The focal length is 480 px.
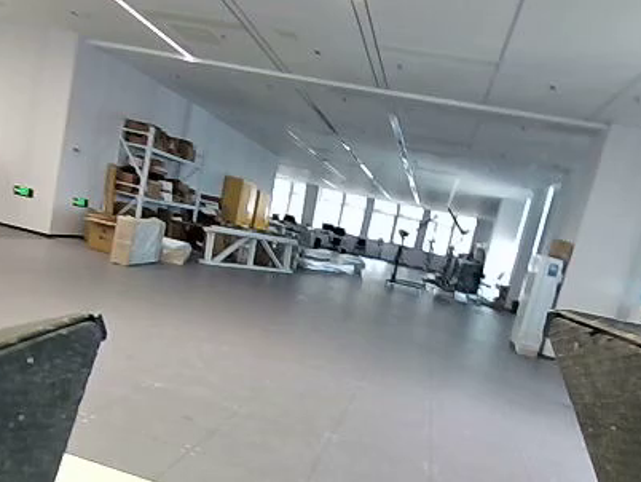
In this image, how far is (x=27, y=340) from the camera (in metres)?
0.074

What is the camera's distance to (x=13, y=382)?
6.9cm

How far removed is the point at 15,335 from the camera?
0.072m

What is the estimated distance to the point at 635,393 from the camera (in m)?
0.072

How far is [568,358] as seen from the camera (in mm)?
91
